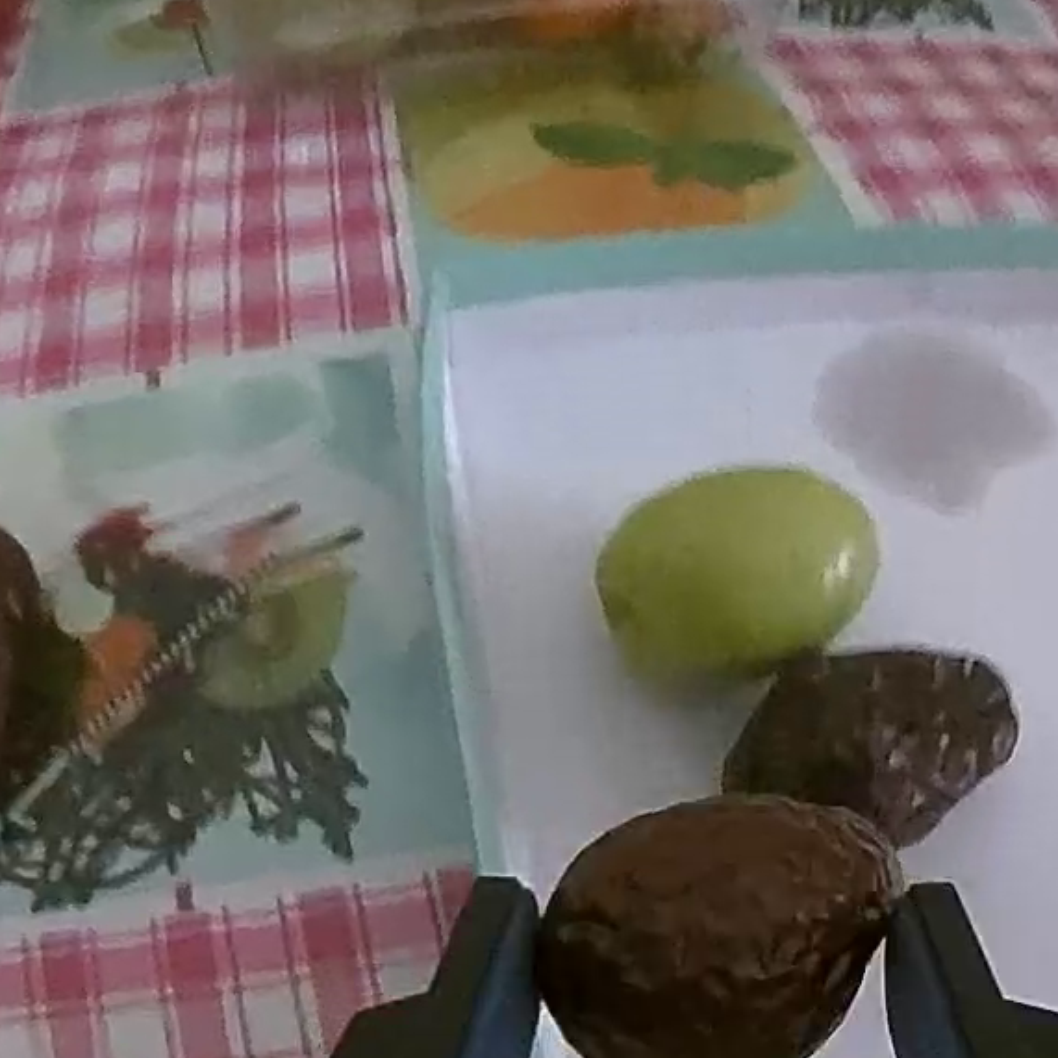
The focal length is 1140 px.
If the wrinkled dark fruit at (705,940) were pushed to the green fruit at (736,571), would it move closer to the viewer or farther from the viewer?
farther

So the gripper opens to 20 mm. Is the green fruit at (736,571) narrow enough for it? Answer yes or no.
no

vertically in the picture, does the green fruit at (736,571) go down or up to reach the wrinkled dark fruit at (705,940)?
down

Is it left or right that the green fruit at (736,571) needs to move in order to be horizontally centred in the image?
left

